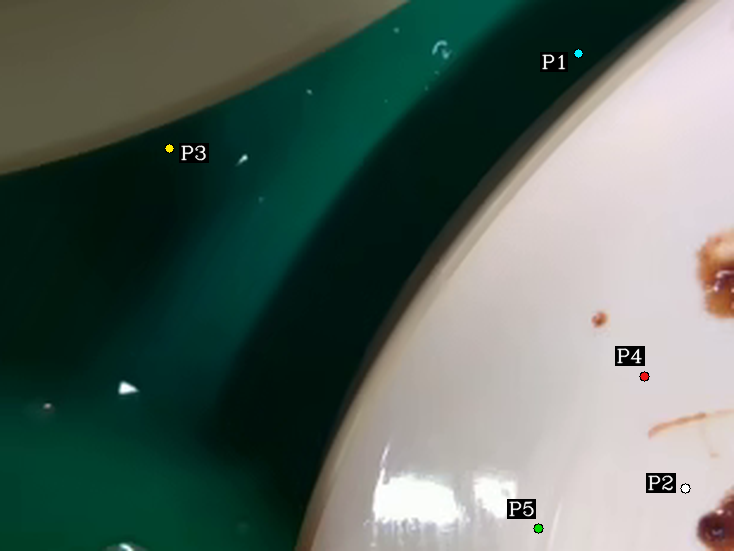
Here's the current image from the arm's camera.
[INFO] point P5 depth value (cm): 10.6
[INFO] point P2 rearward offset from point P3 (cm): 3.0
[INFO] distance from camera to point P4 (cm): 10.2
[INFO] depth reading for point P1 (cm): 8.8
